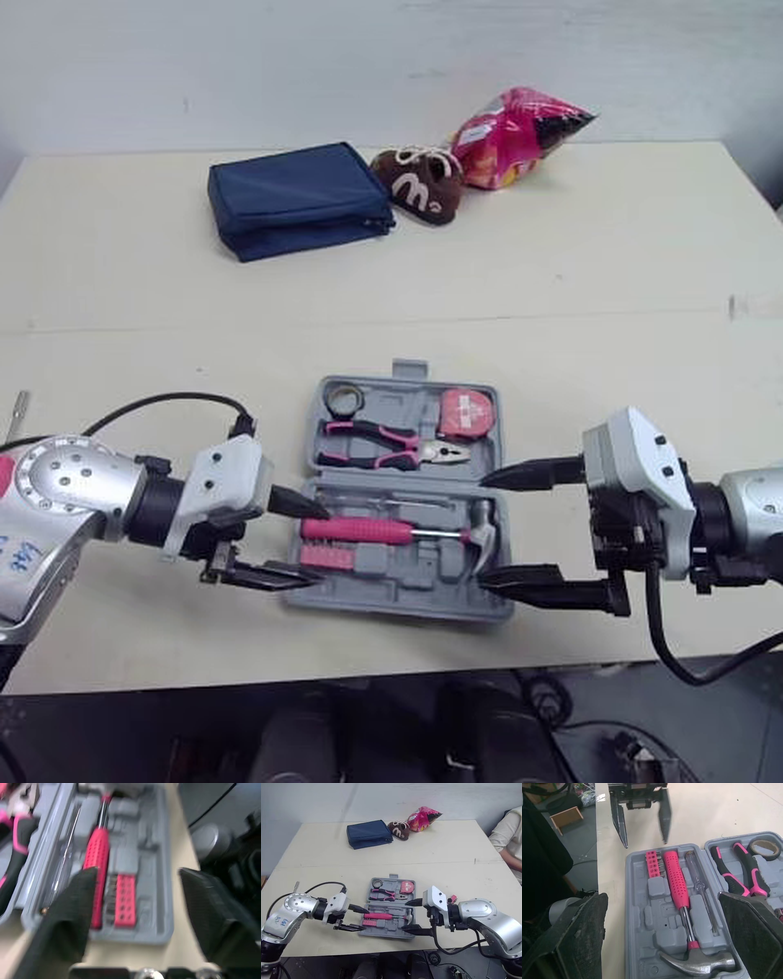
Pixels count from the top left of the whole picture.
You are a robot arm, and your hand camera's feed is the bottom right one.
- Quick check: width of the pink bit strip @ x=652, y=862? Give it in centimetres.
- 1.7 cm.
